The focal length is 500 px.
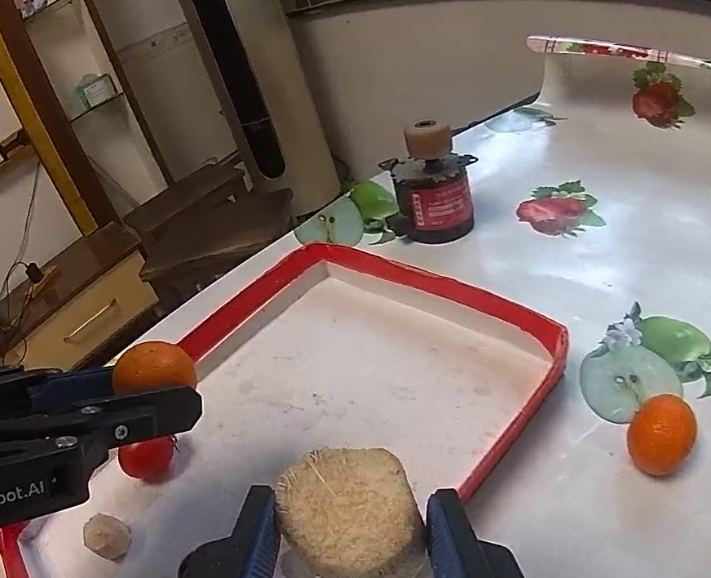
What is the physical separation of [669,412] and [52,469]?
23.1 cm

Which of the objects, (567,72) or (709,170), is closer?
(709,170)

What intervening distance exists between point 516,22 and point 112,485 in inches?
59.86

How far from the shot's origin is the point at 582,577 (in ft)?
0.55

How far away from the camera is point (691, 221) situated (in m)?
0.33

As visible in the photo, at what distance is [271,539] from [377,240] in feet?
1.06

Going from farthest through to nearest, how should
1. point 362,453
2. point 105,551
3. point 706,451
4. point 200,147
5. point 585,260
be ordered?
1. point 200,147
2. point 585,260
3. point 105,551
4. point 706,451
5. point 362,453

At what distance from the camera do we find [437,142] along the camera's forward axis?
0.34 meters

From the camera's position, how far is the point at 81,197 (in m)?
1.82

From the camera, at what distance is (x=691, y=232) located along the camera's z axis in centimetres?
32.5

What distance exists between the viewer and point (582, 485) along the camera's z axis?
0.20 m

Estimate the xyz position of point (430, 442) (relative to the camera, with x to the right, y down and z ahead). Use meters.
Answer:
(0.038, 0.076, 0.241)

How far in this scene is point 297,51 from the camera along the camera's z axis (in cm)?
188.0

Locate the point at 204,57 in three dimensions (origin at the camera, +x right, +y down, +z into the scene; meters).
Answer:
(-0.582, -0.934, 1.776)

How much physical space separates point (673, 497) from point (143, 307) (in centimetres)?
182.1

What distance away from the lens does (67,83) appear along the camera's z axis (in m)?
1.66

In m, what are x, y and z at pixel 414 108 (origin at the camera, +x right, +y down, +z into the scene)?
(0.223, -0.696, 1.826)

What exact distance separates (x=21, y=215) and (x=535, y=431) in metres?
2.11

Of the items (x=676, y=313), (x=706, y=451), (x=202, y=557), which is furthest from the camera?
(x=676, y=313)

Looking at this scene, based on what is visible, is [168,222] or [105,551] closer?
[105,551]

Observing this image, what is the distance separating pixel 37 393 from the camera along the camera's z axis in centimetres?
17.9

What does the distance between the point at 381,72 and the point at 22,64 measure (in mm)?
1378

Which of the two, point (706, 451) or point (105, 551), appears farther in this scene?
point (105, 551)
